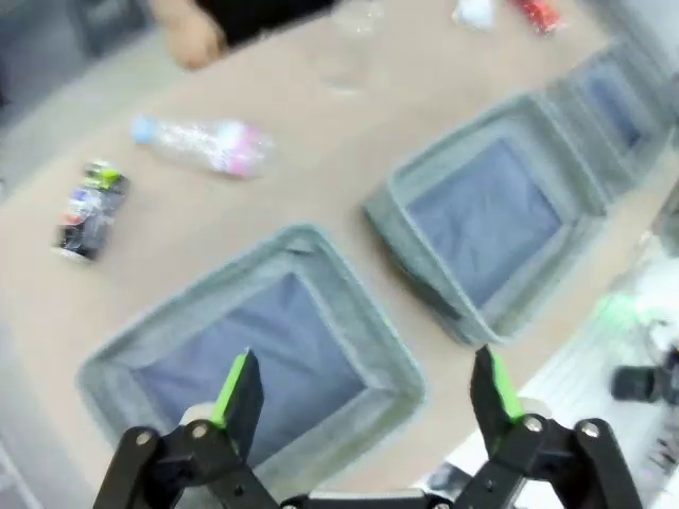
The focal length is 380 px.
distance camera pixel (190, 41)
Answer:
Maybe 20.6 inches.
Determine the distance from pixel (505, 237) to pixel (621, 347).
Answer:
Roughly 19.0 inches in a straight line.
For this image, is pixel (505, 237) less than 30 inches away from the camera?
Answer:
Yes.
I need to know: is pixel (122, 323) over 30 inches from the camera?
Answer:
No.
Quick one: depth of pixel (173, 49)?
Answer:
Around 21.1 inches.
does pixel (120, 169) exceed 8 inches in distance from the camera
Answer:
Yes.
